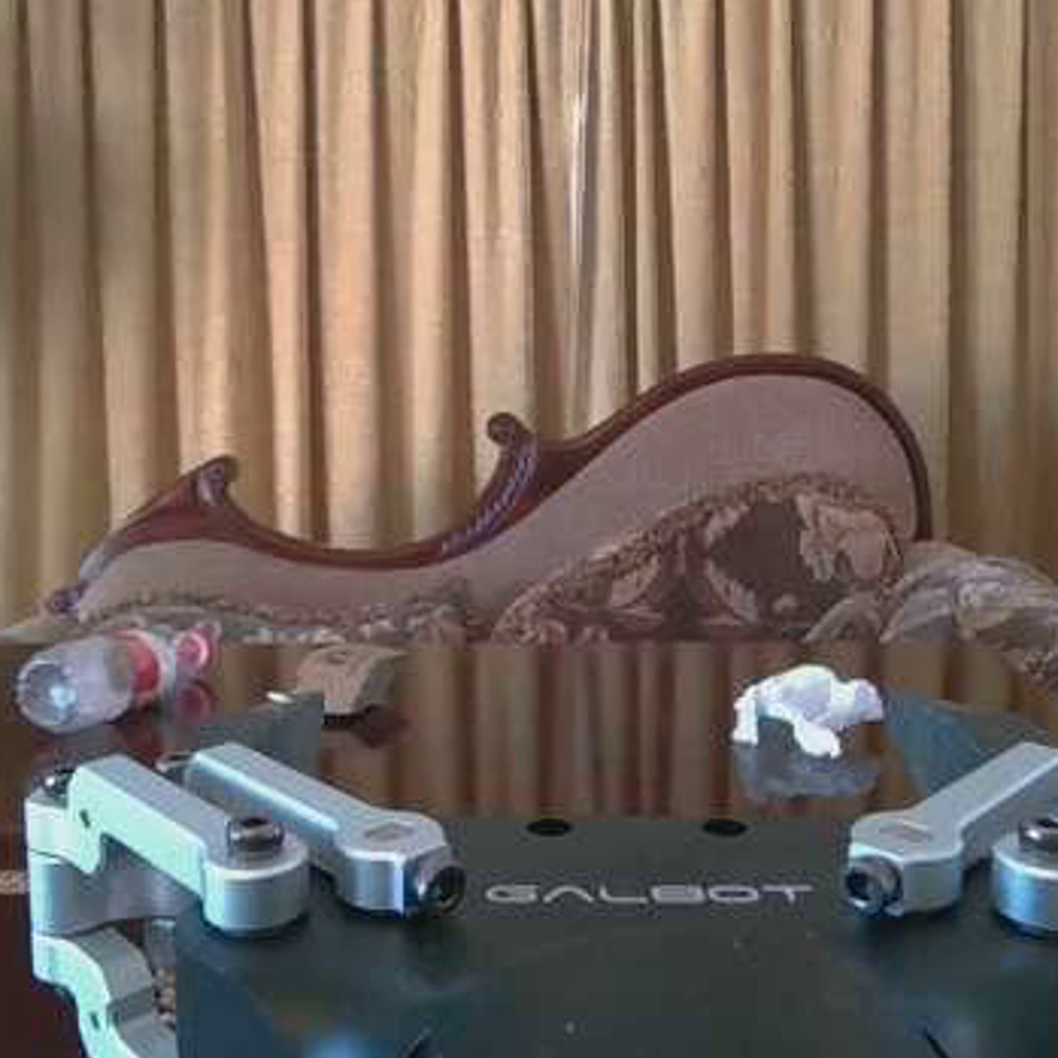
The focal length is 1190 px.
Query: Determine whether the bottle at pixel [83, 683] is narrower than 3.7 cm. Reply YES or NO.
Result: NO
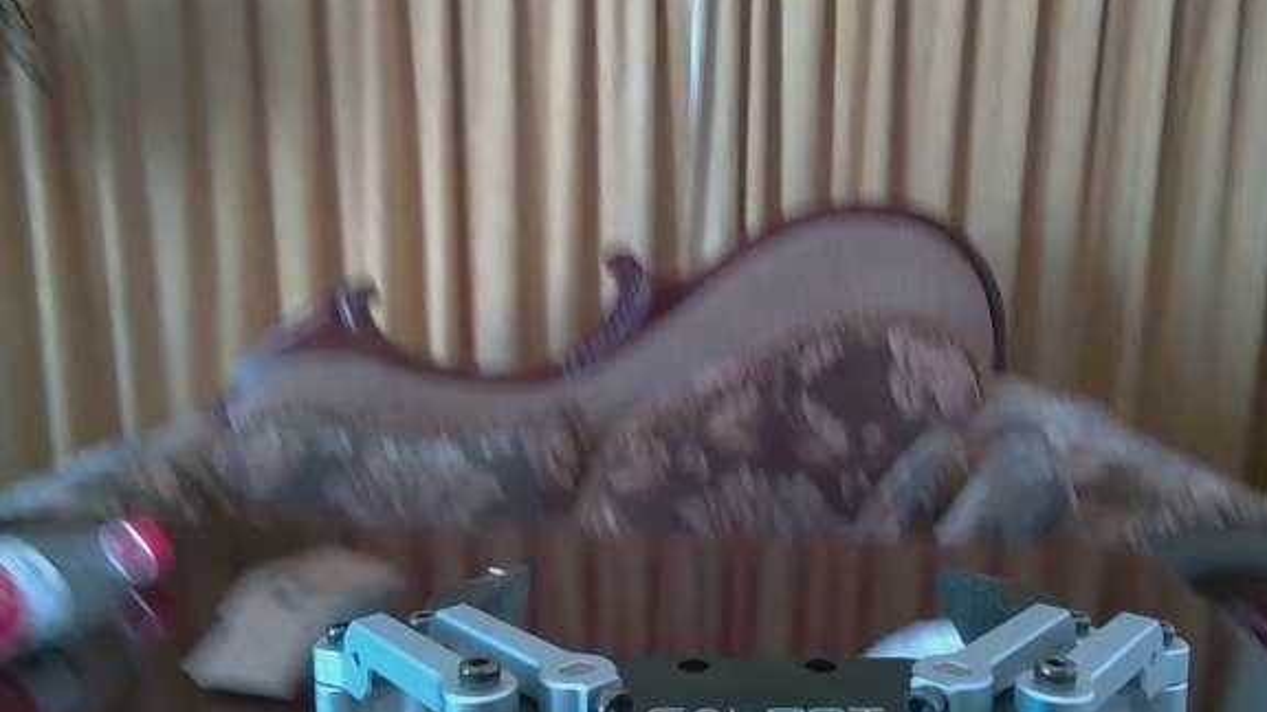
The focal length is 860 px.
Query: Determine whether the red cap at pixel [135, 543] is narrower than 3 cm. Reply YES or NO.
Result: NO
